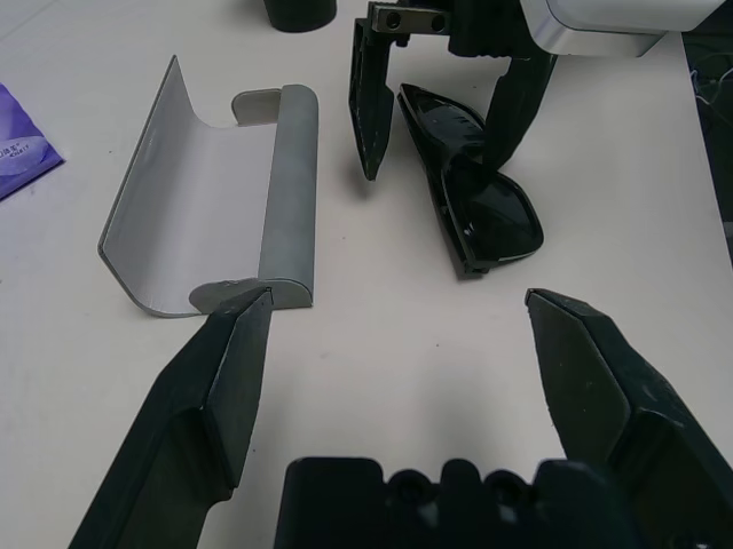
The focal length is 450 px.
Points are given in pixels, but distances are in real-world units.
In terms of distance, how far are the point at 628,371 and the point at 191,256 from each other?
0.212 m

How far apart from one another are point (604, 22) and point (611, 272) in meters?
0.120

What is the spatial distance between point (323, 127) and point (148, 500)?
266 mm

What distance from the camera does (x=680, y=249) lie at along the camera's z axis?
0.213 metres

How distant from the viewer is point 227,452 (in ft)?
0.276

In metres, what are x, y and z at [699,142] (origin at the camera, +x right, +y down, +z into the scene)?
(0.189, -0.074, 0.254)

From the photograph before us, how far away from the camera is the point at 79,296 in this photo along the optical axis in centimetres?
23.4

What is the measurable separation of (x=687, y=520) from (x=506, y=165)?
22.0 cm

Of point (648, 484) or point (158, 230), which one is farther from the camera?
point (158, 230)

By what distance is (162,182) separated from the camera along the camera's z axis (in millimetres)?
240

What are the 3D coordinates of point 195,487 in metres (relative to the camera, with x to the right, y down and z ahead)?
(-0.031, 0.039, 0.081)

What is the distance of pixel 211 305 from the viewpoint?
21.6 cm

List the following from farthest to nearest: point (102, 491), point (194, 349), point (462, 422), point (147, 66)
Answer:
point (147, 66), point (462, 422), point (194, 349), point (102, 491)

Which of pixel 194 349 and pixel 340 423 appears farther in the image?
pixel 340 423

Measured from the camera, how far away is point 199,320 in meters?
0.219

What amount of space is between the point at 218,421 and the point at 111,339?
6.57 inches

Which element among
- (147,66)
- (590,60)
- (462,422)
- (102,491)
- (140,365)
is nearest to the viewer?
(102,491)

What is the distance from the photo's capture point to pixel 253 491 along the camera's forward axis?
169mm

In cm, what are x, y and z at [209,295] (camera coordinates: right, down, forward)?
(-7.4, 1.1, 20.9)

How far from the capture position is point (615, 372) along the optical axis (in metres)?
0.081

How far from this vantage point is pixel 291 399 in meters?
0.189

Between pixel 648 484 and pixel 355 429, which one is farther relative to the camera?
pixel 355 429

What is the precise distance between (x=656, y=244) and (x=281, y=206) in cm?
18.5
